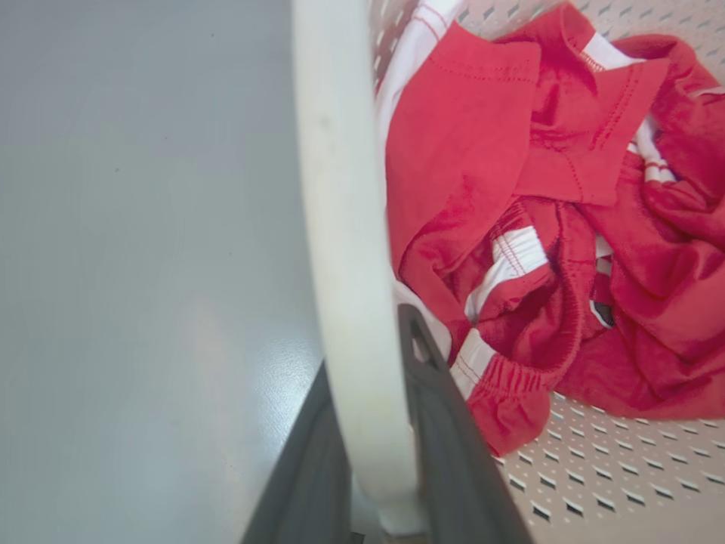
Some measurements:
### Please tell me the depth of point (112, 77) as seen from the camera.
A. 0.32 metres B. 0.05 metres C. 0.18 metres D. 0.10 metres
A

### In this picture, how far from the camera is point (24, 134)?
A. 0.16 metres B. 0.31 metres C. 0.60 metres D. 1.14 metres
B

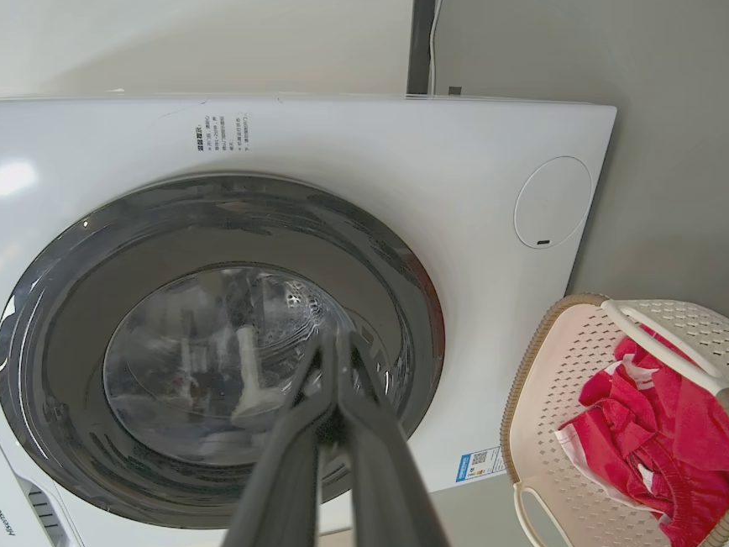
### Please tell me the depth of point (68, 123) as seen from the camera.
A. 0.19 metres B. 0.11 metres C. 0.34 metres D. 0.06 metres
C

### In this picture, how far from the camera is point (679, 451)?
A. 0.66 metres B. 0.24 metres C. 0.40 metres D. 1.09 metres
C

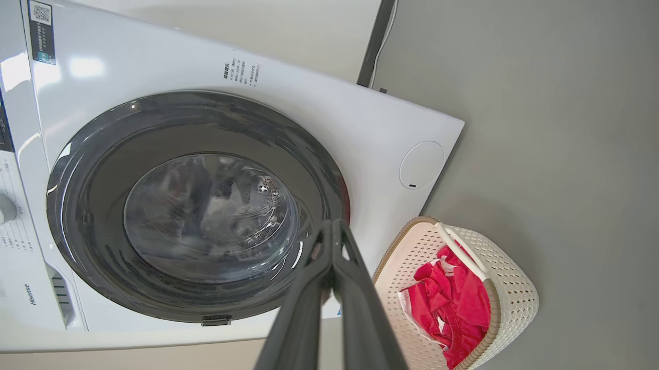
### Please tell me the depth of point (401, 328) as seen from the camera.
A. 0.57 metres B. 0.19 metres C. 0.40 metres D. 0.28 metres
A

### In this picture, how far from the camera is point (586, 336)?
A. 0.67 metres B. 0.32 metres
B

